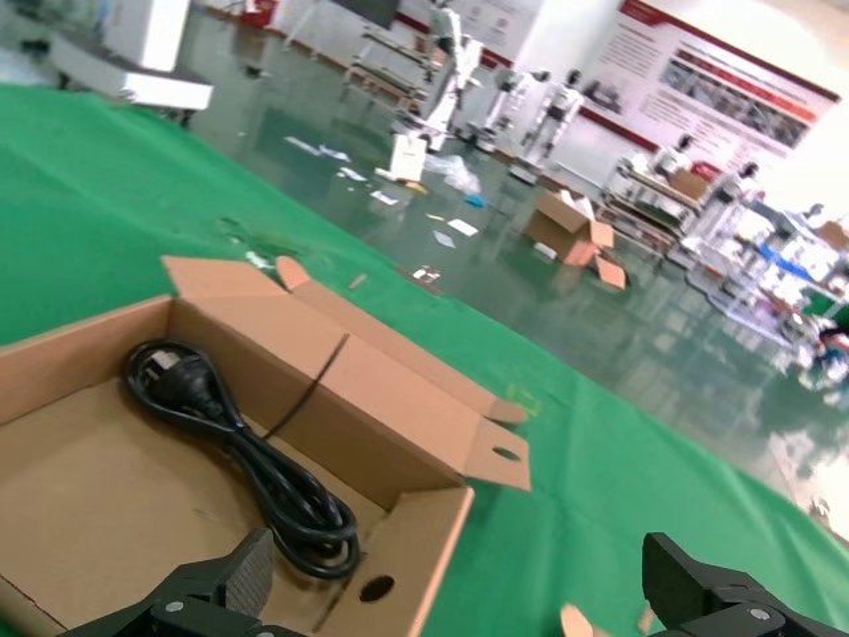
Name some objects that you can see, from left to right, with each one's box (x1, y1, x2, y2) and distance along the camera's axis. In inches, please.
1. open cardboard box: [0, 259, 529, 637], 10.5 in
2. black power cable: [125, 340, 361, 580], 12.1 in
3. open cardboard box: [277, 257, 528, 425], 20.8 in
4. metal cart: [344, 27, 431, 110], 230.3 in
5. clear plastic bag: [424, 155, 480, 195], 180.5 in
6. open cardboard box: [523, 190, 625, 287], 152.1 in
7. white poster board: [585, 0, 840, 170], 229.7 in
8. metal cart: [598, 159, 700, 257], 226.8 in

